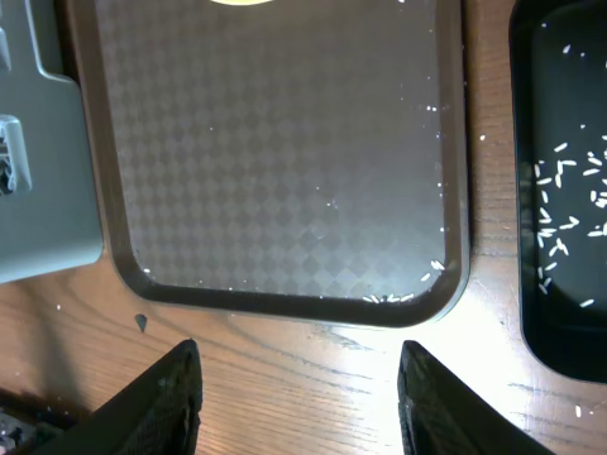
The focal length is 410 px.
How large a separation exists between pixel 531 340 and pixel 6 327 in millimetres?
577

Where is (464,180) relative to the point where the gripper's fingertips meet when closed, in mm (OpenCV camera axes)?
(92, -61, 134)

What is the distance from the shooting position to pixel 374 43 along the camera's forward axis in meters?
0.241

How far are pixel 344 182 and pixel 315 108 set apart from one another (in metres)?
0.052

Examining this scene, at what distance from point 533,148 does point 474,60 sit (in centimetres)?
5.6

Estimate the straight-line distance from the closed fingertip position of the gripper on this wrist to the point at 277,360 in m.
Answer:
0.240

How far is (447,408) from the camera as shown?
0.069 m

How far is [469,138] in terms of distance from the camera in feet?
0.751

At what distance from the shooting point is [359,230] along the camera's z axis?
0.879 feet

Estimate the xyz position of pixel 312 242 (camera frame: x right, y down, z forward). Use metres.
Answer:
(0.007, 0.010, 0.285)

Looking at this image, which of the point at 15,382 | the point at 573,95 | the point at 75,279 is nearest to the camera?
the point at 573,95

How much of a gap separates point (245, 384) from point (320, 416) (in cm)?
6.9

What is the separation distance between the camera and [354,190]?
0.867ft

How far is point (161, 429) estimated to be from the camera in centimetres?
7.9

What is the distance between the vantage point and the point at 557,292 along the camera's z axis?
0.734 ft

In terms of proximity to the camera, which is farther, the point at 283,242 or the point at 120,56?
the point at 120,56

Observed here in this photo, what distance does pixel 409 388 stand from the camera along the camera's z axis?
0.091 m

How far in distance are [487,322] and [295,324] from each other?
0.437 ft

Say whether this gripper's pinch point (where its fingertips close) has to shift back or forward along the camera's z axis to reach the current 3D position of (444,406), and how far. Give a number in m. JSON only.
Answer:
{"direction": "back", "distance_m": 0.025}

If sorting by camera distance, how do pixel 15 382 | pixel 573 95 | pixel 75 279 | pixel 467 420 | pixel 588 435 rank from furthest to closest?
pixel 15 382
pixel 75 279
pixel 588 435
pixel 573 95
pixel 467 420

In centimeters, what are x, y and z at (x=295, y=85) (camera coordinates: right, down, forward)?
(-0.5, -9.3, 26.9)

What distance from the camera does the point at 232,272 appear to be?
0.323m

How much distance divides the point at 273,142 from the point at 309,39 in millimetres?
69

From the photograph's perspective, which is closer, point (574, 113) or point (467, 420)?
point (467, 420)

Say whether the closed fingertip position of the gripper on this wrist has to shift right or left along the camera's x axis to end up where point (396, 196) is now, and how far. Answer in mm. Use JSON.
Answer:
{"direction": "right", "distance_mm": 59}

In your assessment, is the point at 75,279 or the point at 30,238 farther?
the point at 75,279

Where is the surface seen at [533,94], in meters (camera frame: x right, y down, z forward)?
(0.118, -0.069, 0.212)
